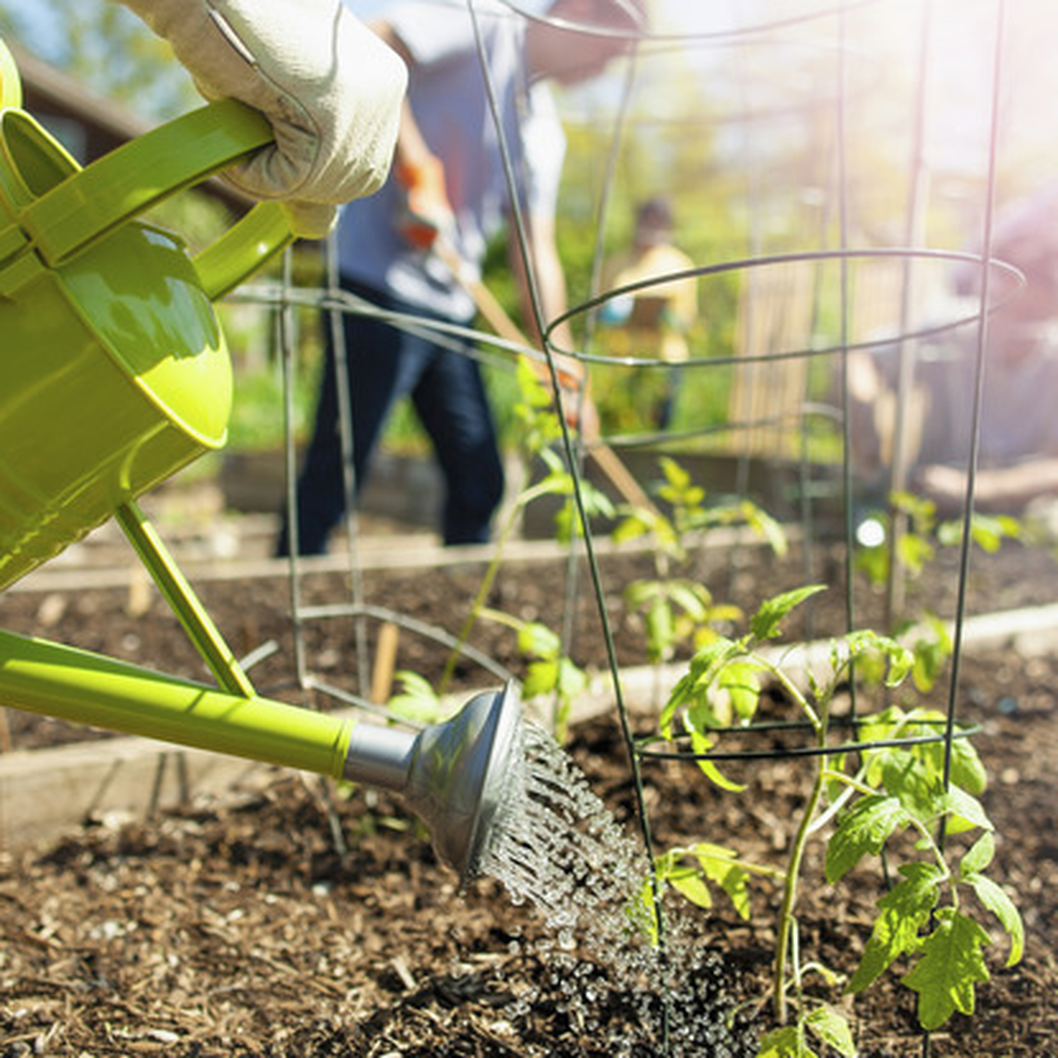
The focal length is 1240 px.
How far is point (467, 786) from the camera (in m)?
0.568
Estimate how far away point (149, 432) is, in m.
0.536
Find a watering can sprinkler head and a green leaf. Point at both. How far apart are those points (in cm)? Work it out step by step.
Watering can sprinkler head: pixel (449, 773), depth ≈ 57.4 cm
Green leaf: pixel (898, 921), depth ≈ 58.0 cm
Difference in the image plane ≈ 22.2 cm
Depth difference = 58.0 - 57.4 = 0.6 cm
Straight-line distance = √(difference in the image plane² + depth difference²) = √(22.2² + 0.6²) = 22.2 cm
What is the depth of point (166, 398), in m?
0.536
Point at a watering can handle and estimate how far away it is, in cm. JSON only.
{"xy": [57, 207], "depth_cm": 50.1}
